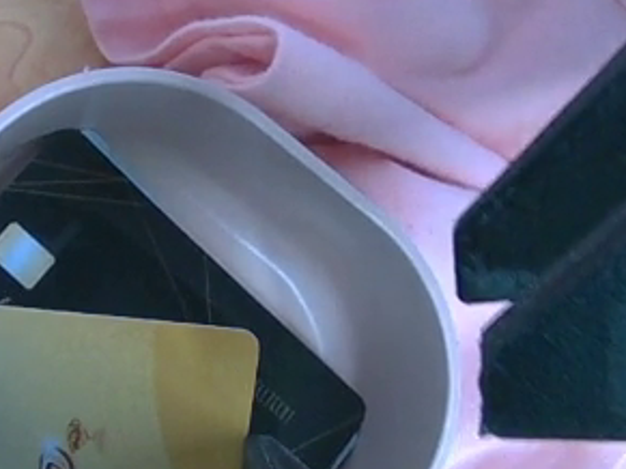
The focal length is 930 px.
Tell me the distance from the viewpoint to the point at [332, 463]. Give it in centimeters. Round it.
That's 19 centimeters.
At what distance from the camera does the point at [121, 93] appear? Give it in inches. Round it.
6 inches or so.
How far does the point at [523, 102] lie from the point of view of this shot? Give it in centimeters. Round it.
I'd estimate 20 centimeters.
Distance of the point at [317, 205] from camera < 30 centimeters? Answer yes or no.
yes
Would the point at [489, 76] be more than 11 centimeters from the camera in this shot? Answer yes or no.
yes
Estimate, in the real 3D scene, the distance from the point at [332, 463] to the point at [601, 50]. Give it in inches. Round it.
Around 4 inches.
